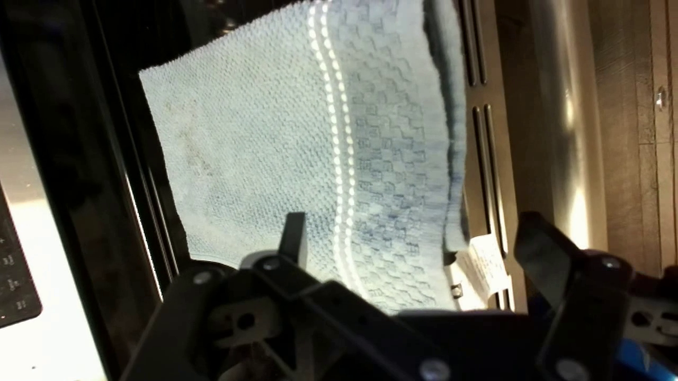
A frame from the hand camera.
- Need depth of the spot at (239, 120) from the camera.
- 29.4 cm
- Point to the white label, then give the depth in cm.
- (487, 260), 20.6 cm
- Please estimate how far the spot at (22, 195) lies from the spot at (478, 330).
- 60.4 cm
